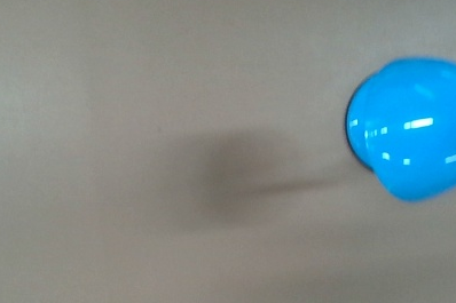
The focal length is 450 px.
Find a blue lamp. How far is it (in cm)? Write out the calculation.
Location: (427, 121)
Edges: (445, 61), (445, 190)
Size in pixels = 190 - 61 = 129 px
Actual size ~ 10.0 cm
Distance from the camera = focal length * actual size / size in pixels = 450 * 10.0 / 129 = 34.9 cm
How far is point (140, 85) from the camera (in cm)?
55.4
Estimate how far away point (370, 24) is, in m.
0.558
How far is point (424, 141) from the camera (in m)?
0.336
